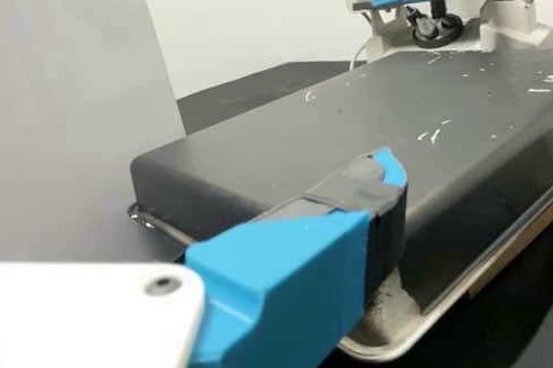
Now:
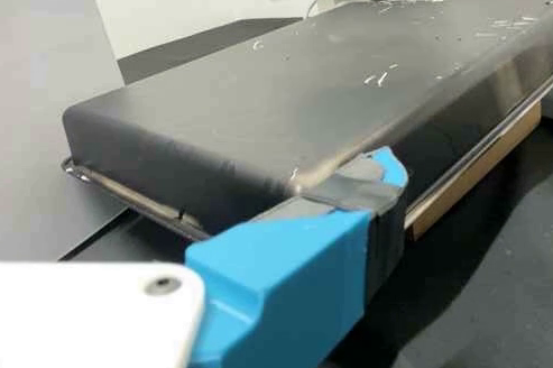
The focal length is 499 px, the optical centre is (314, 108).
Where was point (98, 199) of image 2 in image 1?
[160, 245]
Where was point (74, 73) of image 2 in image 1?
[142, 124]
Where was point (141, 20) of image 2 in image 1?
[196, 65]
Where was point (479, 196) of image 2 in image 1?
[536, 254]
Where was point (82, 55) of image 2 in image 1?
[149, 107]
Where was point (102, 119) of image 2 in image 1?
[168, 170]
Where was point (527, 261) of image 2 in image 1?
out of view
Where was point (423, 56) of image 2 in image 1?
[475, 112]
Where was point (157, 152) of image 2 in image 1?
[219, 204]
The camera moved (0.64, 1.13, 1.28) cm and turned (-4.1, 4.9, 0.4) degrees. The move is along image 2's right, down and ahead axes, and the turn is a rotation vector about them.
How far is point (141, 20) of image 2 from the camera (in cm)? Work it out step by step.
In image 1: (196, 65)
Lens distortion: small
Corrected for the turn = (196, 65) rotated by (4.1, -4.9, -0.4) degrees = (148, 28)
Disparity in y = 28 - 20 = 8 px, too small to triangulate
Estimated depth ≈ 104.1 cm
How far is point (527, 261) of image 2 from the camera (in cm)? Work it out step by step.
In image 1: out of view, so can't triangulate
Estimated depth ≈ 27.7 cm
